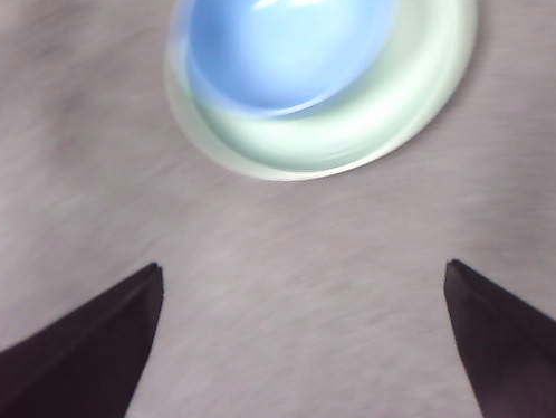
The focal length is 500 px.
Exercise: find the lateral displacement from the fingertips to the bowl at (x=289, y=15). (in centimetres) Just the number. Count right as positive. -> -1
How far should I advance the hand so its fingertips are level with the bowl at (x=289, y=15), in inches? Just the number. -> 11
